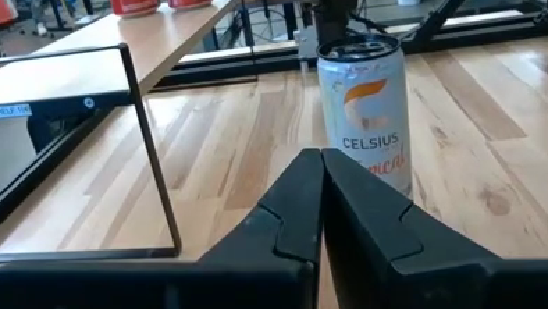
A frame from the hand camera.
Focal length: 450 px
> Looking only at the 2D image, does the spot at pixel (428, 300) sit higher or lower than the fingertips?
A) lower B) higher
A)
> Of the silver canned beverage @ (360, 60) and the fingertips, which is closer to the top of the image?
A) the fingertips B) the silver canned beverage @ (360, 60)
B)
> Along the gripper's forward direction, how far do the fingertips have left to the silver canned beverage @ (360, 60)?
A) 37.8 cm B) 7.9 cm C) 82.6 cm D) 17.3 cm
D)
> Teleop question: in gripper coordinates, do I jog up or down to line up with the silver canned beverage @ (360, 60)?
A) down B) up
A)
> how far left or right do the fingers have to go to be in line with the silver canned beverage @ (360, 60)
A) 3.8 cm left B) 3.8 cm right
B)
